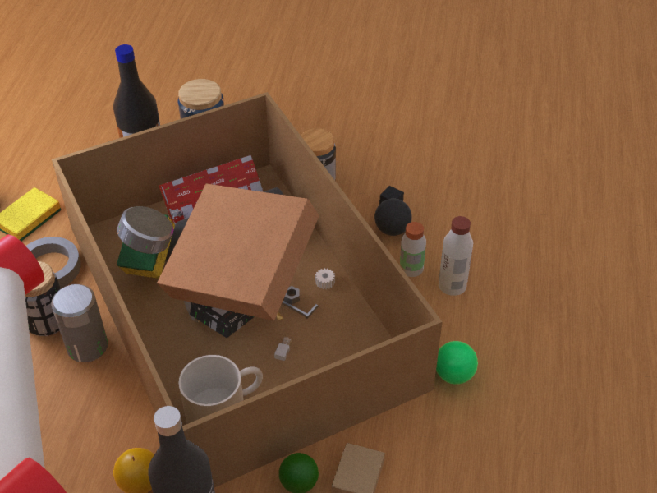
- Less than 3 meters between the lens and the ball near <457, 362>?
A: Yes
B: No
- A
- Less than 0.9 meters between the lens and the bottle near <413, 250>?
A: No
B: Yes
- A
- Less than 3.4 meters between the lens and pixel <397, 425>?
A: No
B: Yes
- B
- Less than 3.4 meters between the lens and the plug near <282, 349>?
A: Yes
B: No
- A
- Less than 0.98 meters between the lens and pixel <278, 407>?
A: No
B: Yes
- A
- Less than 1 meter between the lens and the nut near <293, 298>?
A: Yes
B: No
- B
